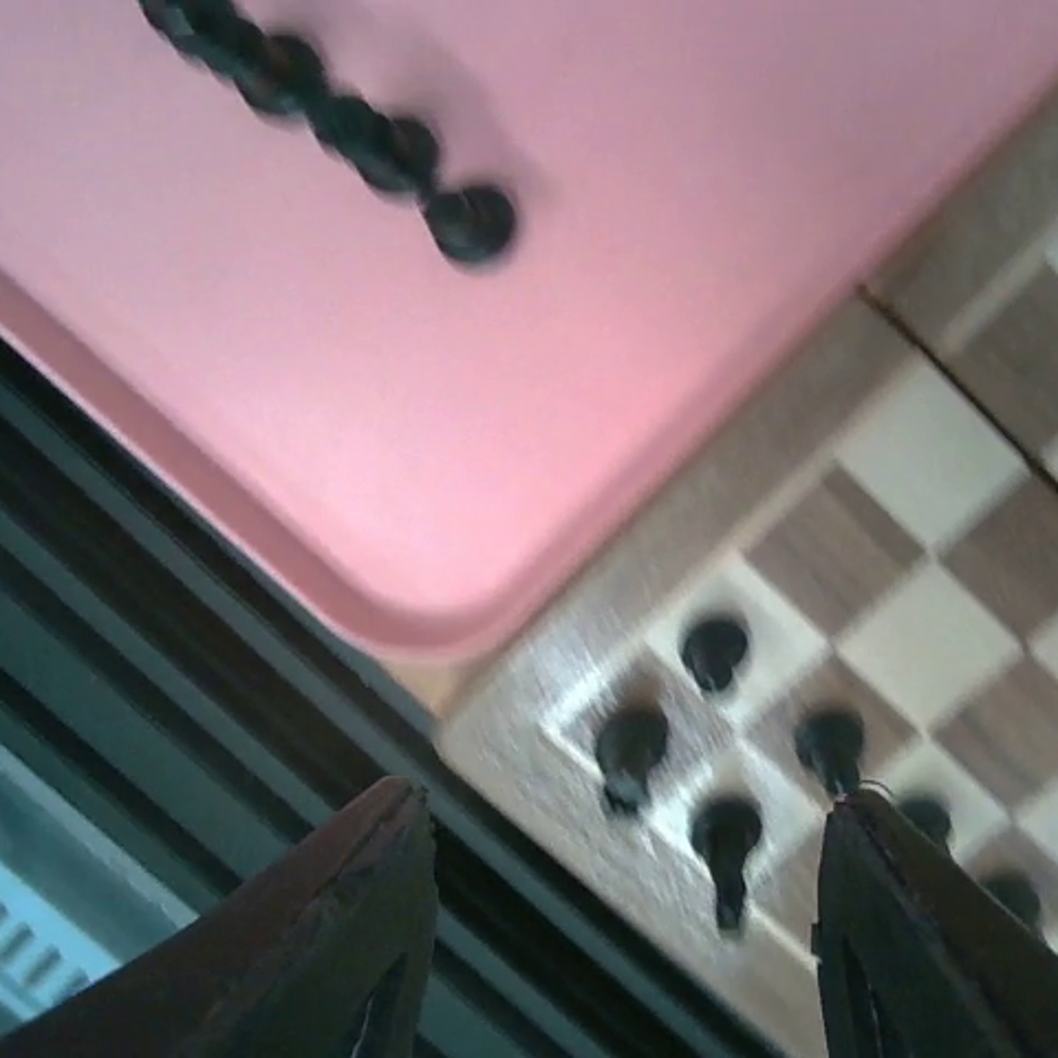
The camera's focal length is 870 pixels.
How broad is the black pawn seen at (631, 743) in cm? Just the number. 1.6
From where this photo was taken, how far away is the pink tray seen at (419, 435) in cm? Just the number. 21.3
